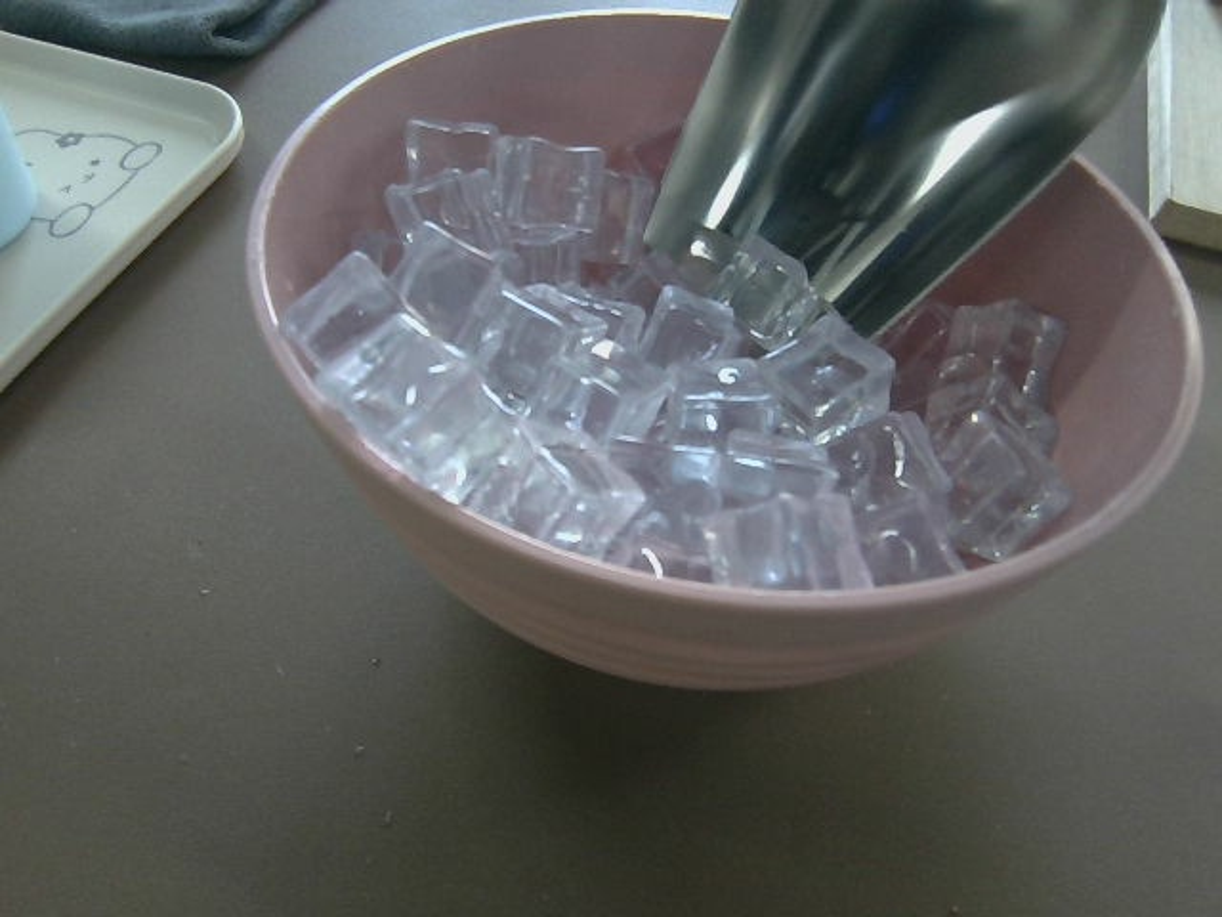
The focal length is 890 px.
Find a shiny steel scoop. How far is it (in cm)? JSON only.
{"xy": [871, 134], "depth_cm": 20.0}
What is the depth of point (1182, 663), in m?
0.25
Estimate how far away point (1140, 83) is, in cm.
40.4
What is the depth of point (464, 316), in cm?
21.1
